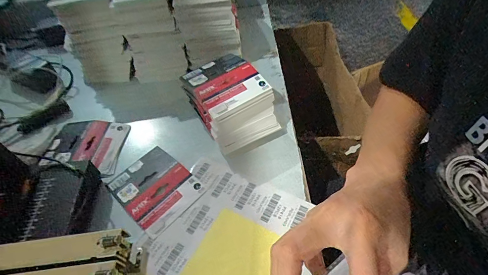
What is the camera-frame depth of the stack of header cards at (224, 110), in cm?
47.3
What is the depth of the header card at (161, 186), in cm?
42.9
